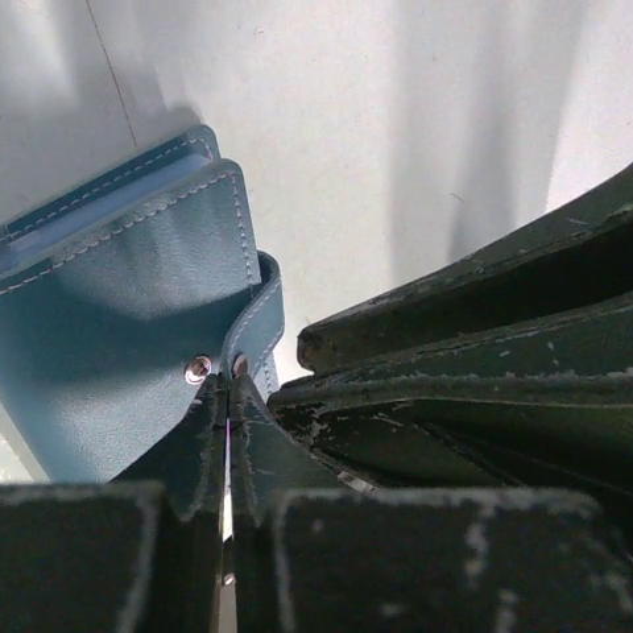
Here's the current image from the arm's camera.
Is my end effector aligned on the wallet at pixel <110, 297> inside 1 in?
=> no
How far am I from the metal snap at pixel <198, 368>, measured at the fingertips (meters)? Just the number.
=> 0.010
